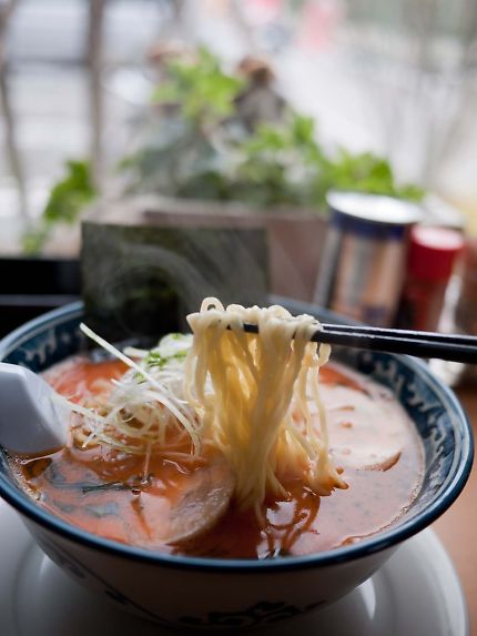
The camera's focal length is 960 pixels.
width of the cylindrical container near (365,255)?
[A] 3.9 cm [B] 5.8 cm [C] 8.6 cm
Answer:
[B] 5.8 cm
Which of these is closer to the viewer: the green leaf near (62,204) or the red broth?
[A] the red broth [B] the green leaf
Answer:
[A] the red broth
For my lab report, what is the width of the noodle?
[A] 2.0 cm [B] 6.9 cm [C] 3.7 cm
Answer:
[B] 6.9 cm
